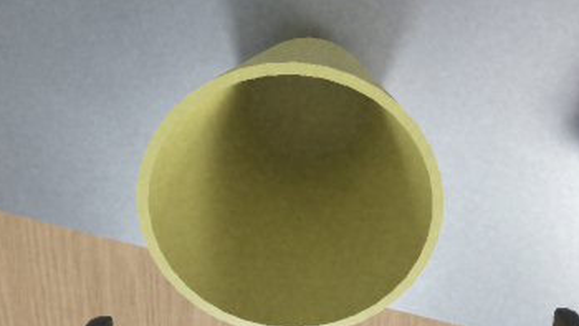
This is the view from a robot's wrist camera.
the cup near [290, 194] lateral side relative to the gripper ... left
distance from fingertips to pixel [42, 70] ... 20 cm
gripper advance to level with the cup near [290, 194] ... 13 cm
